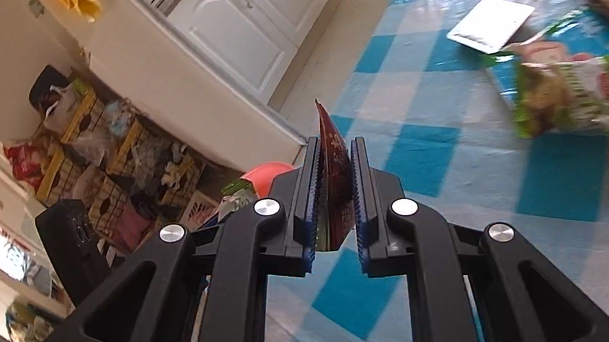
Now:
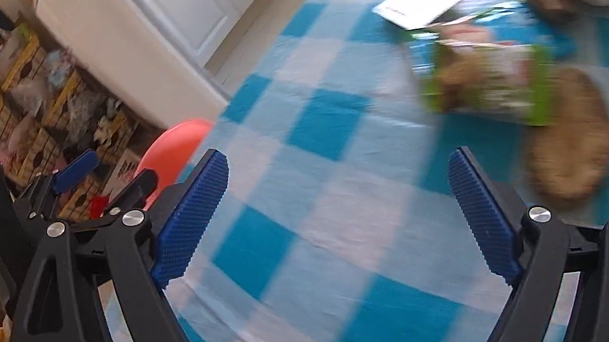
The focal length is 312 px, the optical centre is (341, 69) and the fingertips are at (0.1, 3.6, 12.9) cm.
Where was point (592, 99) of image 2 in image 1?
out of view
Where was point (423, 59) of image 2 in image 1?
[504, 84]
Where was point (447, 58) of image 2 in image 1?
[530, 81]
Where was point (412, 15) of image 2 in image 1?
[487, 39]
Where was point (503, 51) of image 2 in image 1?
[583, 67]
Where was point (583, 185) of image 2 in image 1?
out of view
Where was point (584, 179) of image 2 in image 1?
out of view
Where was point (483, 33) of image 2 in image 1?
[557, 49]
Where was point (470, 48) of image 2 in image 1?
[552, 69]
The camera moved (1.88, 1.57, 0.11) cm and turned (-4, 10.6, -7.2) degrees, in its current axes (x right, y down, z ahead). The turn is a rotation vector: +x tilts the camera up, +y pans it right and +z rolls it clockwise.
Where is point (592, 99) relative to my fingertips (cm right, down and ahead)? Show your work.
Match in image 1: out of view, so can't triangulate
Depth ≈ 14.3 cm
Right of the camera ≈ 15.2 cm
Down from the camera ≈ 1.8 cm
Offset = (right, down, depth) − fingertips = (15.2, 1.8, 14.3) − (0.1, 3.6, 12.9) = (15.1, -1.8, 1.4) cm
Is that point where the fingertips would close? no
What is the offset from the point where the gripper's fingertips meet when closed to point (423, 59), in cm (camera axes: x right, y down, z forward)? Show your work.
Match in image 1: (504, 84)
Lens distortion: too large to triangulate
Depth ≈ 22.2 cm
Right of the camera = (x − centre x) × depth / focal length = (423 − 341) × 22.2 / 312 = 5.8 cm
Down from the camera = (y − centre y) × depth / focal length = (59 − 69) × 22.2 / 312 = -0.7 cm
Offset = (right, down, depth) − fingertips = (5.8, -0.7, 22.2) − (0.1, 3.6, 12.9) = (5.7, -4.3, 9.3) cm
Is that point where the fingertips would close? no
